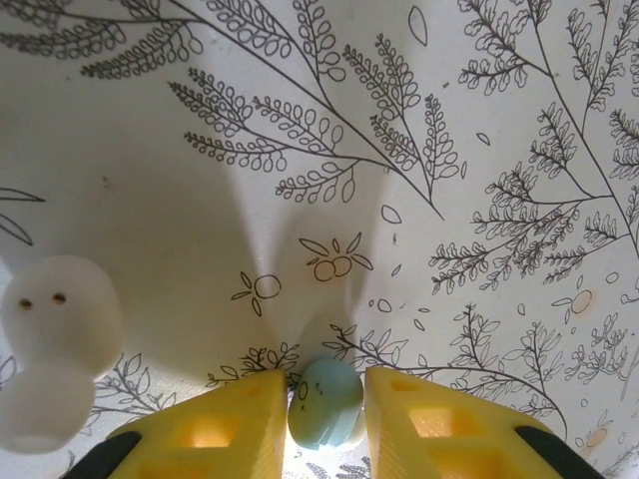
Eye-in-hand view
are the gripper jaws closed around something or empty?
they're closed around a small pale blue-green rounded object.
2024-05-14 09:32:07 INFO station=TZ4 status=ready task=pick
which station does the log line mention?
TZ4
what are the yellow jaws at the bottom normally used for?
they're used for gripping and holding objects.
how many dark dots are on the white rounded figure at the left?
two
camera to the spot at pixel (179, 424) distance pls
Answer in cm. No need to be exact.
I'd estimate 7 cm.
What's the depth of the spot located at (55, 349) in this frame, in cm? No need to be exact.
That's 6 cm.
